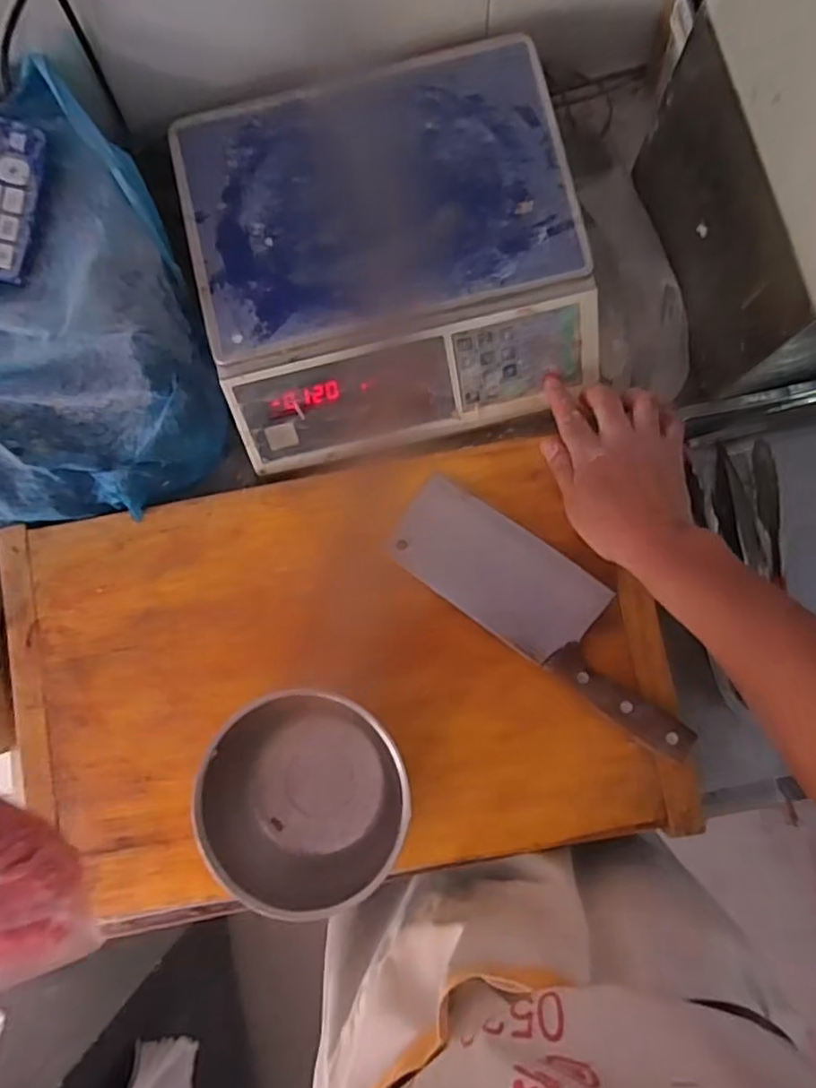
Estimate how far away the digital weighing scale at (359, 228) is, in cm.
57.4
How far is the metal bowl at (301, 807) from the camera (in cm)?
52.5
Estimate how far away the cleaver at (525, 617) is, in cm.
54.7
